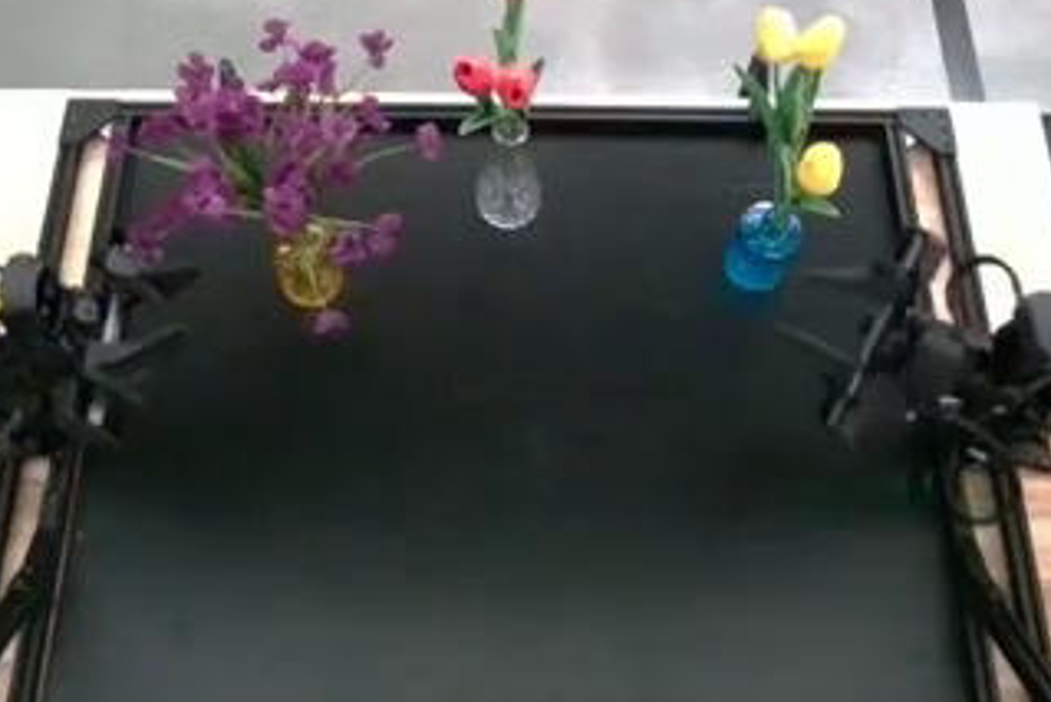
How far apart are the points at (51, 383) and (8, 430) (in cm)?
13.4
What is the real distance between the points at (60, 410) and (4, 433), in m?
0.207
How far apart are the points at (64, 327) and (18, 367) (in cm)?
5.4
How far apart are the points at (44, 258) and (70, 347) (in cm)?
7.1
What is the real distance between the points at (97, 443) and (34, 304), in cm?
11.0
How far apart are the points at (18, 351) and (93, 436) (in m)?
0.108
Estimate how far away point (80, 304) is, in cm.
81.0
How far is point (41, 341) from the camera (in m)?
0.775
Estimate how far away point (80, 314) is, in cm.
80.7
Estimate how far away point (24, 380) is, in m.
0.813
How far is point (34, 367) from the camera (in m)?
0.804
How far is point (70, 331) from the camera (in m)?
0.791
